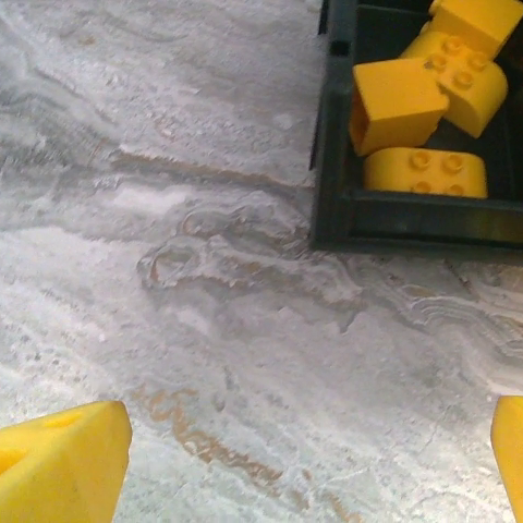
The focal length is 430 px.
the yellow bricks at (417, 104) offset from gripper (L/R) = right 5.1 cm
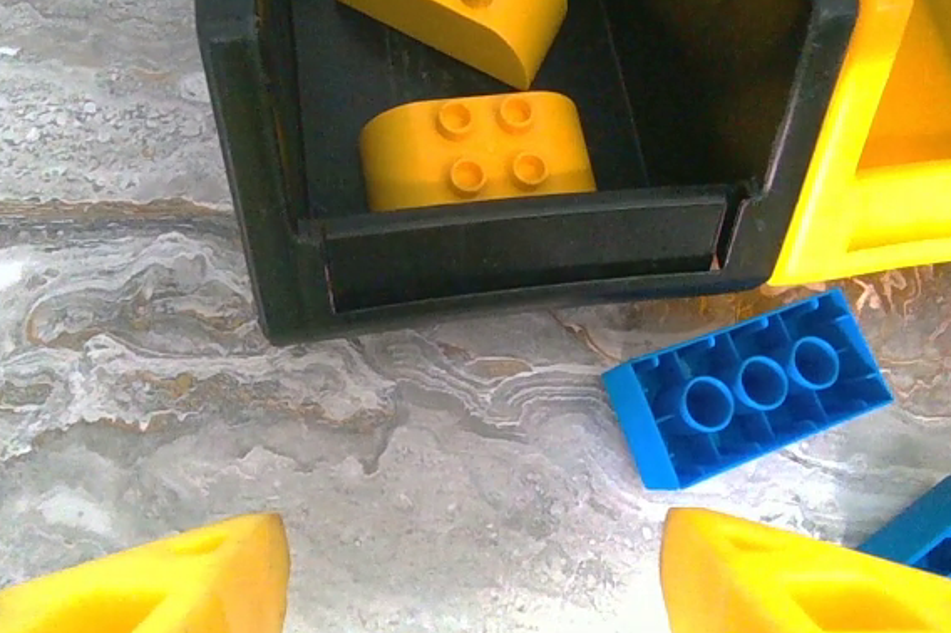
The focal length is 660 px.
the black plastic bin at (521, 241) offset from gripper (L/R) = right 1.1 cm
